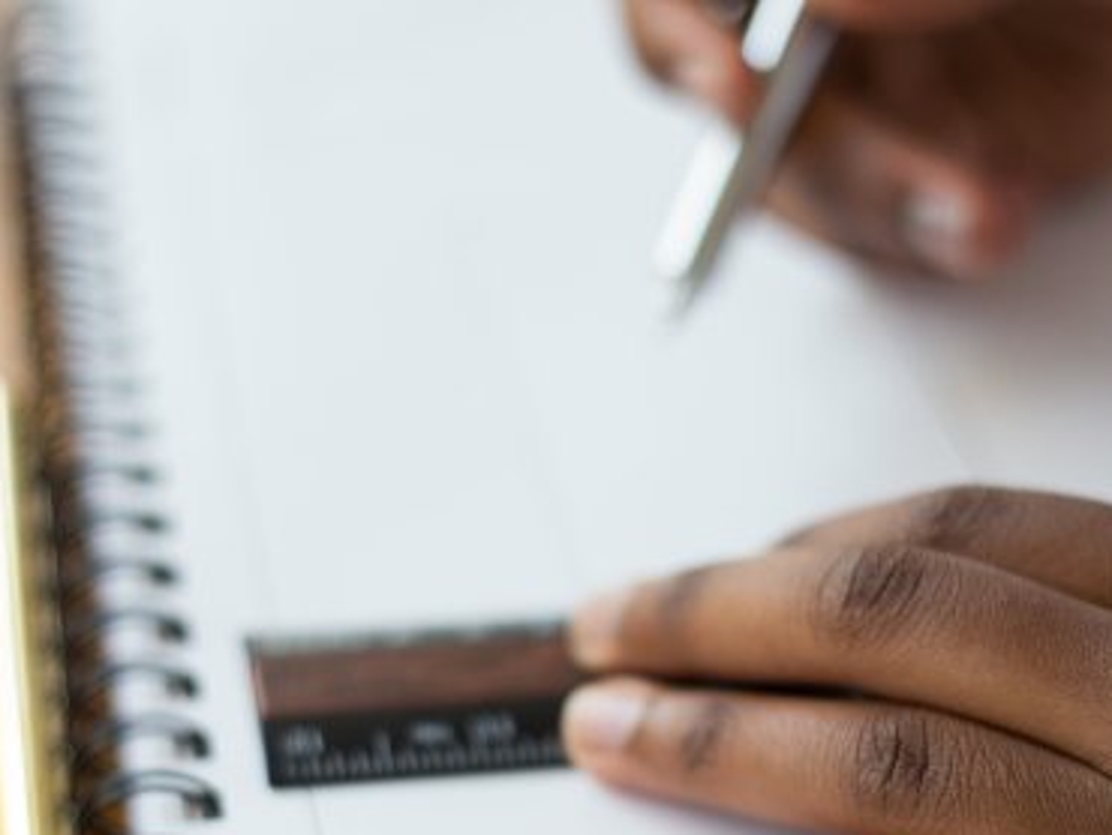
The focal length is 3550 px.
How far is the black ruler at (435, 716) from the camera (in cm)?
46.7
